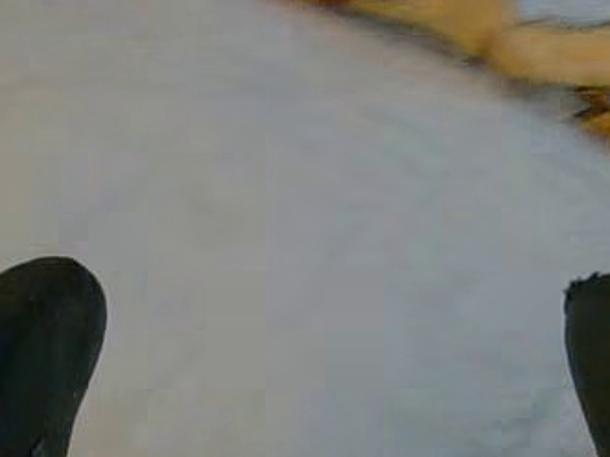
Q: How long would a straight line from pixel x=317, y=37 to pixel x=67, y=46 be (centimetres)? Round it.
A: 18
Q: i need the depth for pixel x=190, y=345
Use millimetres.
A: 336
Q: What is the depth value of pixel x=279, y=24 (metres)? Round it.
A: 0.54
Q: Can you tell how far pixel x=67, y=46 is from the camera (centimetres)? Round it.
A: 52
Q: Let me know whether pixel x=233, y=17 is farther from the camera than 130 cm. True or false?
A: False.
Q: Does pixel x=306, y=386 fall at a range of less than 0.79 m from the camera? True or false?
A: True.
